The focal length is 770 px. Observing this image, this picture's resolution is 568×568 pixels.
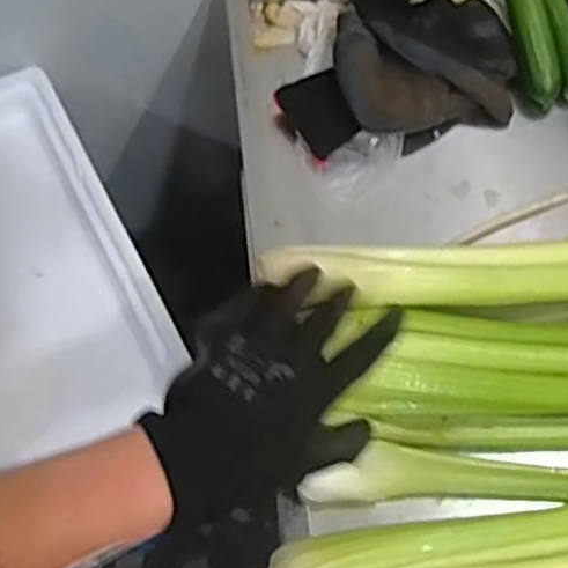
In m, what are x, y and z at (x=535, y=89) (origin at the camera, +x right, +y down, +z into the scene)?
(0.209, -0.162, 0.626)

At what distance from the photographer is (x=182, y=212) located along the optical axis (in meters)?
1.014

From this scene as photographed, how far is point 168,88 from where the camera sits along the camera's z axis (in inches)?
33.22

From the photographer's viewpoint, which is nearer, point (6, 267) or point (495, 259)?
point (495, 259)

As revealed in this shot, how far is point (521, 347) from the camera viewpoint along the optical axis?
0.525 metres

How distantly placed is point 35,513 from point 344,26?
43.9cm

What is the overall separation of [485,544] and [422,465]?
0.071 m

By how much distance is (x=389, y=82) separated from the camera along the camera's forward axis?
630 millimetres

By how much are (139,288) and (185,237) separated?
13.26 inches

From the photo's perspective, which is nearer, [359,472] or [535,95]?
[359,472]

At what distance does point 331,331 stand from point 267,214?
6.71 inches

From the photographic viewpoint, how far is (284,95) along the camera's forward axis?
0.633 meters

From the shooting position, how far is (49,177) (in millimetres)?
757

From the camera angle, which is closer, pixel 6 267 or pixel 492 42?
pixel 492 42

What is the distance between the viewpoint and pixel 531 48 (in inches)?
24.40

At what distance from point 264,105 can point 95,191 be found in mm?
189

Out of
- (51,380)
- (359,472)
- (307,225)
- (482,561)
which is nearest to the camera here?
(482,561)

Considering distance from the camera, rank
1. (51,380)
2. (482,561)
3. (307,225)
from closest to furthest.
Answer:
1. (482,561)
2. (307,225)
3. (51,380)

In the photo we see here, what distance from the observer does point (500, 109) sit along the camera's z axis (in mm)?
627

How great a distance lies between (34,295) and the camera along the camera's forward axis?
0.735 meters

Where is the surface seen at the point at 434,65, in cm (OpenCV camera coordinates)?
(12.4, -17.9, 62.5)

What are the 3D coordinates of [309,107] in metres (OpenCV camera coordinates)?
(0.021, -0.144, 0.628)

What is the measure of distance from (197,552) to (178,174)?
634 mm
